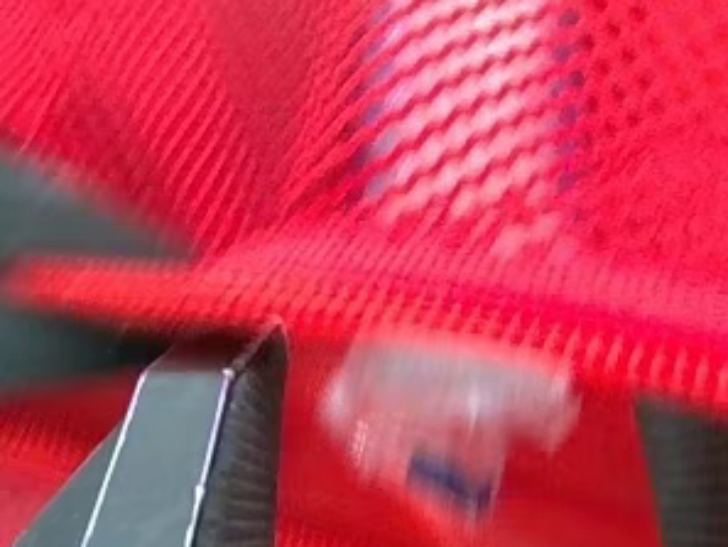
Taking depth into account, the point at (464, 504) and the point at (91, 342) are 1.8 inches apart.
Taking depth into account, the point at (256, 111) and the point at (329, 20) are 0.6 inches apart.
Taking depth into account, the point at (160, 361) and the point at (231, 96) are 1.9 inches apart.
From the lens, the point at (256, 111) is about 4.7 inches away.
Of the point at (91, 342) and the point at (231, 96), the camera is farther from the point at (231, 96).
In this photo, of the point at (329, 20) and the point at (160, 361), the more distant one is the point at (329, 20).
